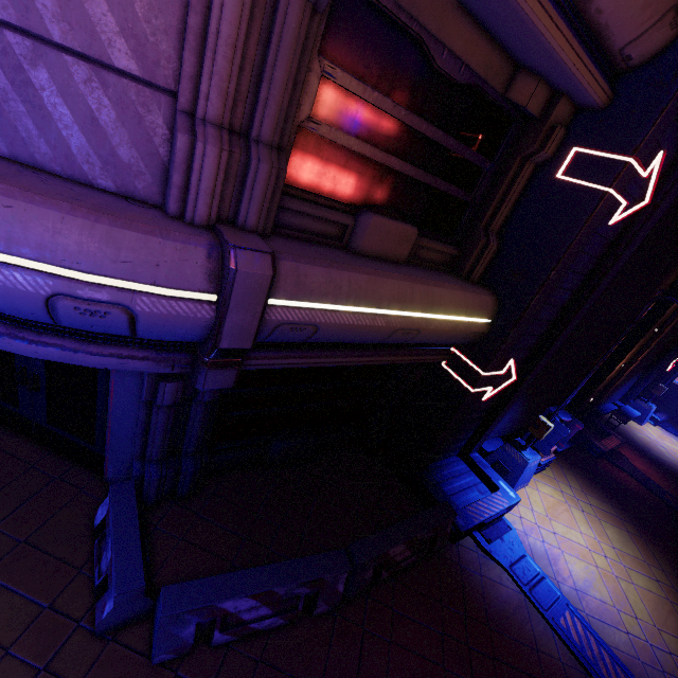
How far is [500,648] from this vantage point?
5590 mm

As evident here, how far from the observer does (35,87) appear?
9.35 ft

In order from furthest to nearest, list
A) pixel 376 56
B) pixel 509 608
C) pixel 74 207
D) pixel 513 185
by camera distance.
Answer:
pixel 509 608
pixel 513 185
pixel 376 56
pixel 74 207

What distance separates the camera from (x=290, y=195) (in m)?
4.25

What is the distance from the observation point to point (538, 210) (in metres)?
5.71

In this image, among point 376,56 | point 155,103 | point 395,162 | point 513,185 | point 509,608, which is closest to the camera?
point 155,103

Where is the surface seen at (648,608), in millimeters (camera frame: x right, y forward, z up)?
(6755, 7391, -5878)

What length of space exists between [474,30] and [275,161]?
307 cm

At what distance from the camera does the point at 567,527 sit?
866 centimetres

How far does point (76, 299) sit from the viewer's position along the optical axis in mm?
2807

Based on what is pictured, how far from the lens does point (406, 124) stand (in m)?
4.54

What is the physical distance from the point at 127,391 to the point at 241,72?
4.03 meters

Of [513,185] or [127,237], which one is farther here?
[513,185]

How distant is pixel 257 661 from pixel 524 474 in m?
7.45

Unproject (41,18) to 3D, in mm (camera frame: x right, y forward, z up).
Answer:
(-2320, 2646, 2502)

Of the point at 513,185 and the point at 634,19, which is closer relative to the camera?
the point at 634,19

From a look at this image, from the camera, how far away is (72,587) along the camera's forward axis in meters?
4.36

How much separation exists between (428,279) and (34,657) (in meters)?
6.65

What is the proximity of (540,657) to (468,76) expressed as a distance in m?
9.06

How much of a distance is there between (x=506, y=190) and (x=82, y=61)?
5.80 metres

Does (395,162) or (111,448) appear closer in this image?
(395,162)

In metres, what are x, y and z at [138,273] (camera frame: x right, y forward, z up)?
(-1.70, 2.88, 0.55)

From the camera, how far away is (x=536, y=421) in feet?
28.2
